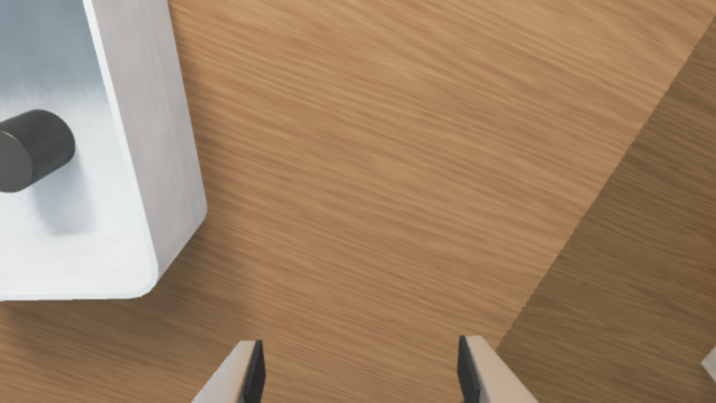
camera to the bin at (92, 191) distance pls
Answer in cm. around 38.3 centimeters
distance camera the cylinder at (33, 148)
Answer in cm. around 32.5 centimeters
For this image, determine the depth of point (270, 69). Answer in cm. around 34.1 centimeters
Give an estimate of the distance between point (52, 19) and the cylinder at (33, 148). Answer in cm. around 8.4 centimeters
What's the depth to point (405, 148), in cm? around 35.8 centimeters
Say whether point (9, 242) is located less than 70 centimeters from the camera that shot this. yes
